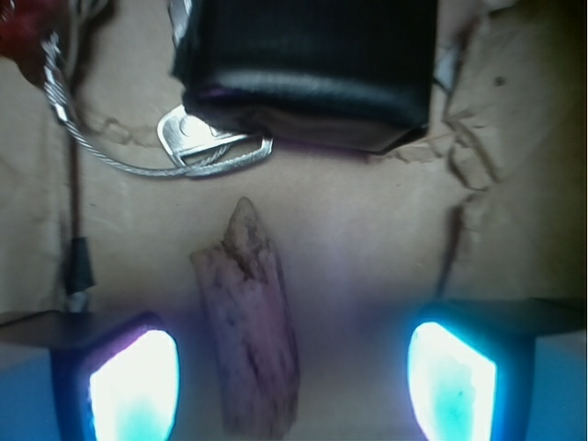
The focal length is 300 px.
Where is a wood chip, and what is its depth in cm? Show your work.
Pixel: (246, 322)
Edge pixels: (209, 328), (288, 312)
Span in the image = sqrt((288 - 209)^2 + (328 - 312)^2) = 81 px
Real span ≈ 2.1 cm
Distance = focal length * real span / span in the image = 300 * 2.1 / 81 = 7.8 cm
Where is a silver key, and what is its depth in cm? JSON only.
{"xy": [207, 147], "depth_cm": 7.9}
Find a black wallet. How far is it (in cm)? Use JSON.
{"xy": [308, 64], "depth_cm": 5.3}
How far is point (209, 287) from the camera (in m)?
0.077
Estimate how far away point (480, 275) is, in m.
0.087
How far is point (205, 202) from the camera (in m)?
0.082
